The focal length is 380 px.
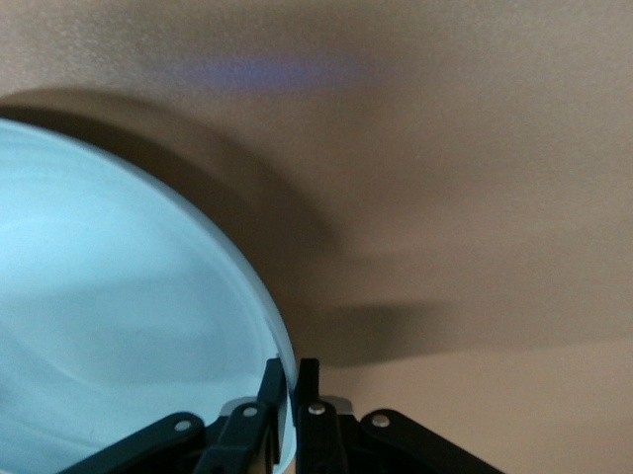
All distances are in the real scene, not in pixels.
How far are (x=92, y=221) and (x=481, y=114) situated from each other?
0.13 metres

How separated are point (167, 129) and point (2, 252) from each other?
0.282 feet

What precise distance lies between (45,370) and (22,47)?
13.6 centimetres

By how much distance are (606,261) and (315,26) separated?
0.392 ft

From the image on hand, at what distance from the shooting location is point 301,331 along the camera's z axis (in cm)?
15.8

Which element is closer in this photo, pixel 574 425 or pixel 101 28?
pixel 101 28

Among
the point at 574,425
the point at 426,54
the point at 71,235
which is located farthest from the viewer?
the point at 574,425

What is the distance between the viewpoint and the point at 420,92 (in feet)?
0.35

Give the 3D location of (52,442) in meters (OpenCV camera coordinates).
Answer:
(-0.129, 0.099, 0.184)

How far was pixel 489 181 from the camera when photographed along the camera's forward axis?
0.385ft

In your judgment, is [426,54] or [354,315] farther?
[354,315]

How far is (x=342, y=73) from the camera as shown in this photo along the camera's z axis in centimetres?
10.6

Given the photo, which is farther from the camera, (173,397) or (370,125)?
(173,397)

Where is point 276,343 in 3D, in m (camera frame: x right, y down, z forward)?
(-0.015, 0.037, 0.137)

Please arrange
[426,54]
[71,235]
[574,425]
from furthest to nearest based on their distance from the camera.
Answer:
[574,425]
[71,235]
[426,54]

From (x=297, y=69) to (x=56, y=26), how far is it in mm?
69

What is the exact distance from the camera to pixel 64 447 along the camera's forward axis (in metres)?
0.19

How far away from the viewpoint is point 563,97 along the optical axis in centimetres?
10.3

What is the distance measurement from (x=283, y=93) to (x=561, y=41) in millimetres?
74

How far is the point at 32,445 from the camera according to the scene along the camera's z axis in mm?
183

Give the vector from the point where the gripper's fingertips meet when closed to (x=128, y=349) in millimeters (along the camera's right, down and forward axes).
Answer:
(-72, -12, 2)

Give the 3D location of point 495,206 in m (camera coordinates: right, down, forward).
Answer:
(0.056, -0.010, 0.122)

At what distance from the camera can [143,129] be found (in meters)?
0.12

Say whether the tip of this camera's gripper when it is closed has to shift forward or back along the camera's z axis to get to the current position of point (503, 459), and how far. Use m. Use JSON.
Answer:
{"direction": "forward", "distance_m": 0.025}

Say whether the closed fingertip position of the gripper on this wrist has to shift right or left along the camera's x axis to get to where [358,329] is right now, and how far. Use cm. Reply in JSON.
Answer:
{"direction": "right", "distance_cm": 2.7}

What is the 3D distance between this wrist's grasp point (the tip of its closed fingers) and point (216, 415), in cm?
4.8

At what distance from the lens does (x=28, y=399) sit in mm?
176
